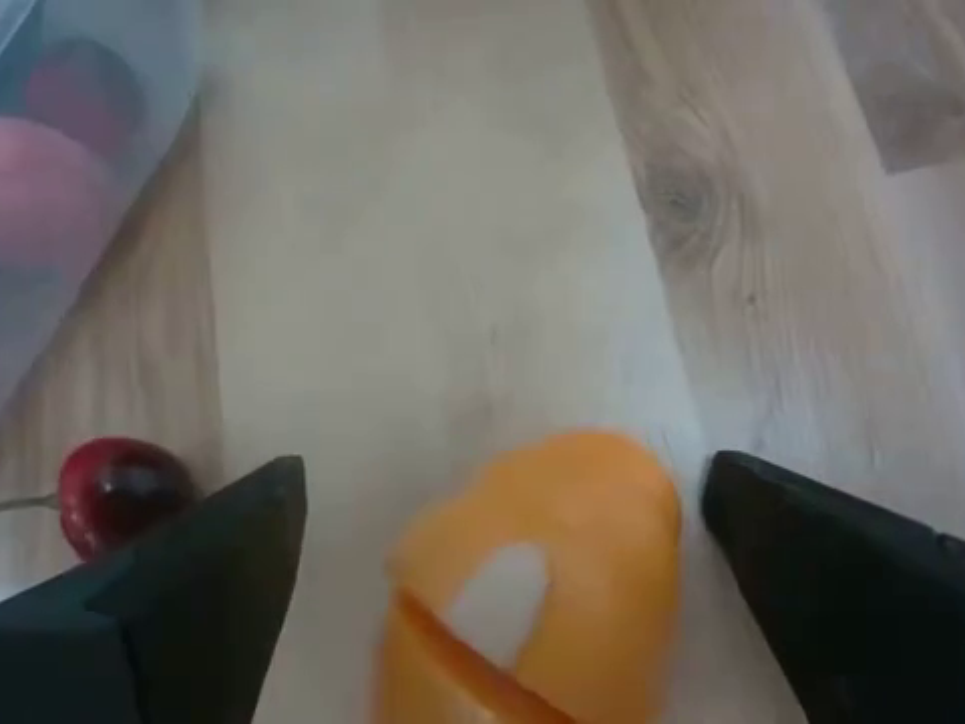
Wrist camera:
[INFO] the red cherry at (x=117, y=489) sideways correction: Left: 6.2cm.
